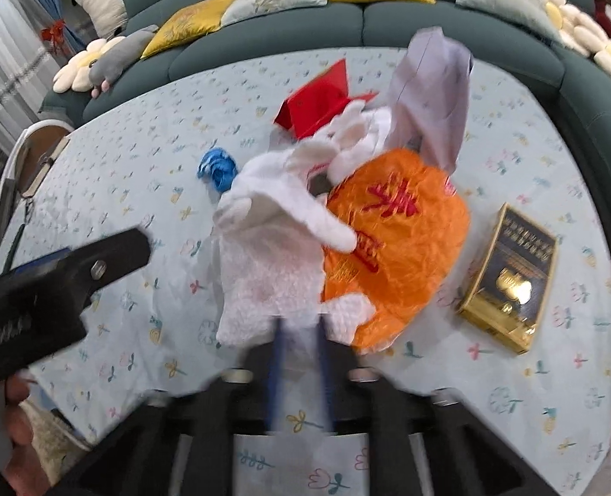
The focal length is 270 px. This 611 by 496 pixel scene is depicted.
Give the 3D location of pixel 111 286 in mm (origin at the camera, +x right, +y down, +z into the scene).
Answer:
(-185, 35, 206)

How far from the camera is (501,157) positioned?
187 millimetres

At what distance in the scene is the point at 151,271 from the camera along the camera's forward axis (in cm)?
20.3

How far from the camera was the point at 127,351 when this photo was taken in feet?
0.562

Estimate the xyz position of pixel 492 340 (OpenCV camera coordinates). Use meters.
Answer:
(0.115, 0.055, 0.127)

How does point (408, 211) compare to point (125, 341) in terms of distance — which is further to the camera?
point (125, 341)

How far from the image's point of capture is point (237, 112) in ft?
0.964

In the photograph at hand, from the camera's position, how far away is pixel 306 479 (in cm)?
11.1

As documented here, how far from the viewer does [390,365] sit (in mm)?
137

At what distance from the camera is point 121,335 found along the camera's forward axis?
17.9 cm

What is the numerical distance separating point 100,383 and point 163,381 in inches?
3.24

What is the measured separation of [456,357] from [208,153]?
0.848 feet

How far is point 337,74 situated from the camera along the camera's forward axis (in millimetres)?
227

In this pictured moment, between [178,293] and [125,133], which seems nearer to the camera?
[178,293]

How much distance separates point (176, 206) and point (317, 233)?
0.172 m

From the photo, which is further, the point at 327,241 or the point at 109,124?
the point at 109,124

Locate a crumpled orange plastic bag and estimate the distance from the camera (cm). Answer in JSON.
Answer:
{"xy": [399, 245], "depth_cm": 13.5}

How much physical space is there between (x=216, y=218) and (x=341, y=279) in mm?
79
